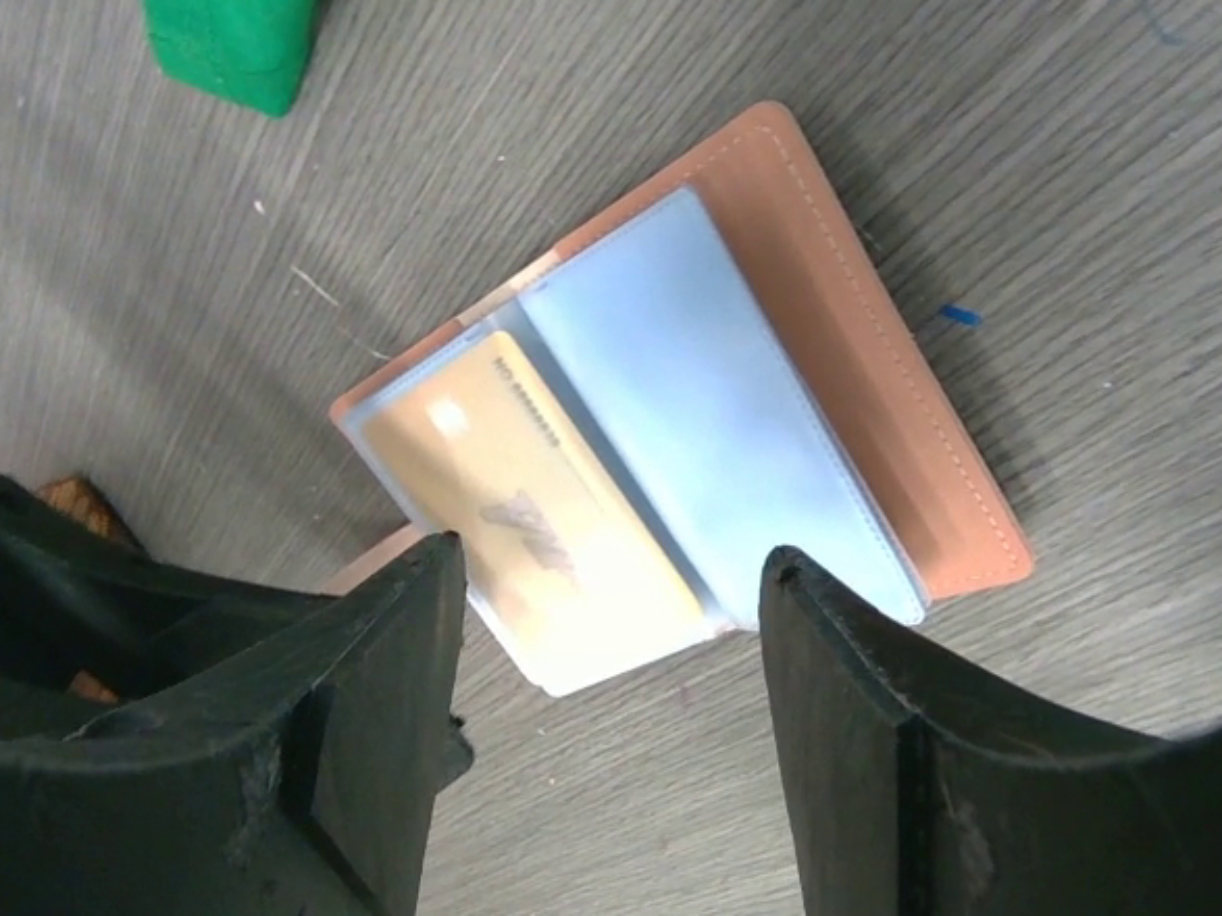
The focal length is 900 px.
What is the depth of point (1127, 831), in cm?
4.7
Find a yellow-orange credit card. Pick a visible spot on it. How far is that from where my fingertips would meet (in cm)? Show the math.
Where the fingertips would meet: pixel (608, 562), depth ≈ 14.9 cm
Yellow-orange credit card: pixel (473, 440), depth ≈ 22.0 cm
Forward = object depth − fingertip depth = 22.0 − 14.9 = 7.1 cm
Right of the fingertips ≈ -3.4 cm
Down from the fingertips ≈ -2.1 cm
Straight-line distance = √(forward² + right² + down²) = √(7.1² + (-3.4)² + (-2.1)²) = 8.1 cm
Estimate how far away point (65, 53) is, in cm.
24.1
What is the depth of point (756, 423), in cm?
18.5
